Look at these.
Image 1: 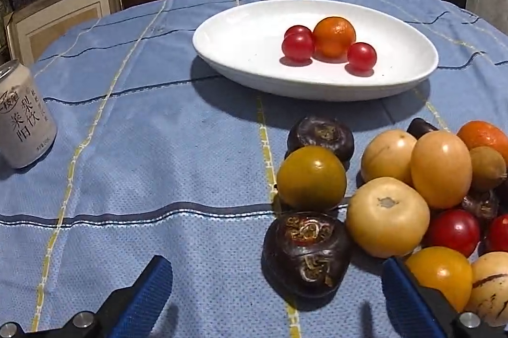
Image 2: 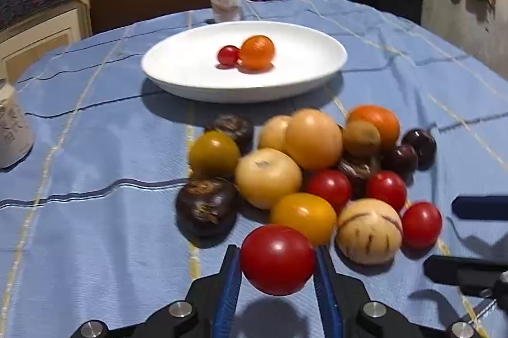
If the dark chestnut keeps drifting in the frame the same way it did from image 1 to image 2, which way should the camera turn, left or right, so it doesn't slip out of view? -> left
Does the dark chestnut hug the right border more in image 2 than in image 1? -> no
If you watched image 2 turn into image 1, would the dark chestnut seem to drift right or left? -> right
